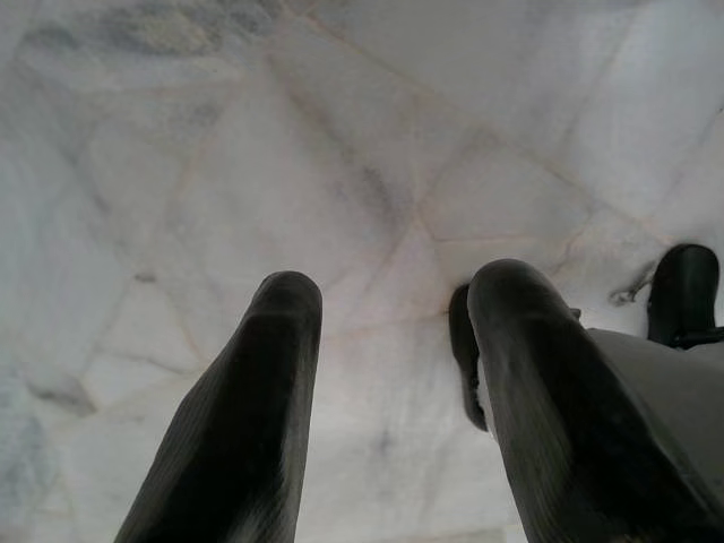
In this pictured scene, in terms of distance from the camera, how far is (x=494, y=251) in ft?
2.050

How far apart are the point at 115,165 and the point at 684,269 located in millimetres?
799

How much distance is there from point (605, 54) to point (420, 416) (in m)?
0.544

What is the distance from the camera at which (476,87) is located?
1.995 feet

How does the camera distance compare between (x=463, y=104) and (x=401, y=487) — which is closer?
(x=463, y=104)

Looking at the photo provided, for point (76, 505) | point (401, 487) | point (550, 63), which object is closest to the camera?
point (550, 63)

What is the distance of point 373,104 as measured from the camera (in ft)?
2.046

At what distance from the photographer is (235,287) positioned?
67.6 cm

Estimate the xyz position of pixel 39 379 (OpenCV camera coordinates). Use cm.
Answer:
(-52.7, 17.4, 74.0)

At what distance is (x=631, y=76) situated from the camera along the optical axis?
0.588 m

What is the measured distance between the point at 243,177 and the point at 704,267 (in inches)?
24.54

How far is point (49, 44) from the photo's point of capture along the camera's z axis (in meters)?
0.673

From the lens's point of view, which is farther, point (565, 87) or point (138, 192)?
point (138, 192)

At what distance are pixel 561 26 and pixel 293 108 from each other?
0.367 meters

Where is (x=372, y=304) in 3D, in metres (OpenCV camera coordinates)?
(0.010, 0.047, 0.652)

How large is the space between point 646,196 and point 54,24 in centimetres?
86.3

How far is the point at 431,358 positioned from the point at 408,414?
9.0 cm

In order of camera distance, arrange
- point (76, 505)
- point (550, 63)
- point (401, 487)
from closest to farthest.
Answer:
point (550, 63)
point (401, 487)
point (76, 505)

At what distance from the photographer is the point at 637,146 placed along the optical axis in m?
0.595

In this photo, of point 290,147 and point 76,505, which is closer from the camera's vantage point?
point 290,147

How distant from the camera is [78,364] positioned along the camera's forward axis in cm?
72.6

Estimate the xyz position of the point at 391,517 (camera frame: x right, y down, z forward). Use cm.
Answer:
(3.9, 36.6, 68.4)

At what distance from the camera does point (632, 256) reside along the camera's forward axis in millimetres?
607
